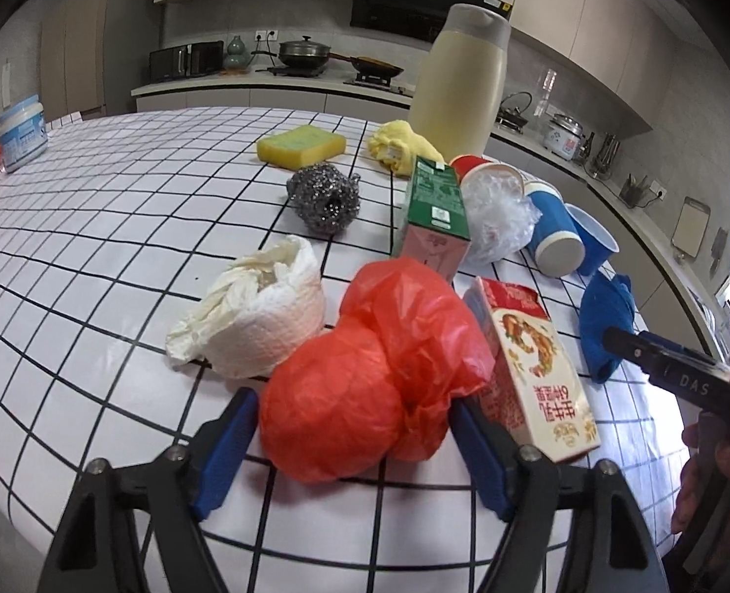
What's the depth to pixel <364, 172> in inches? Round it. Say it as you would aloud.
twelve inches

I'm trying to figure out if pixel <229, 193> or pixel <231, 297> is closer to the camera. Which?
pixel <231, 297>

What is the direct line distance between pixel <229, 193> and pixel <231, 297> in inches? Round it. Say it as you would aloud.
six inches

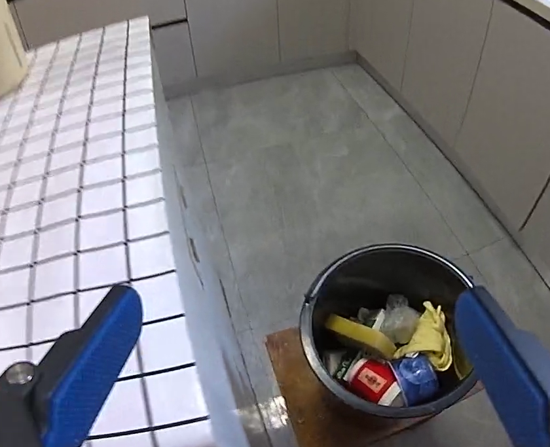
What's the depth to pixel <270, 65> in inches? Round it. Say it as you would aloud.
seventy-four inches

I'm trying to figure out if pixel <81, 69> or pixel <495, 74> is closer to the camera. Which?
pixel <81, 69>

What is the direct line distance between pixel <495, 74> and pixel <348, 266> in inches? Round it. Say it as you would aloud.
thirty-seven inches

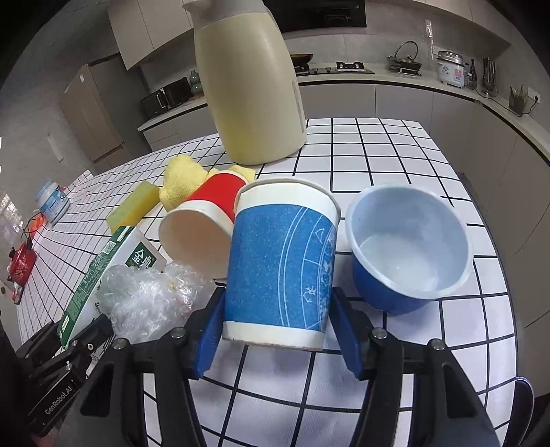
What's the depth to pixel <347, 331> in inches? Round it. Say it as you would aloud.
three inches

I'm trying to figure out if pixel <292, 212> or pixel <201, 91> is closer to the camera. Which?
pixel <292, 212>

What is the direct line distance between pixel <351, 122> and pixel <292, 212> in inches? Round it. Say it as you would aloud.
twelve inches

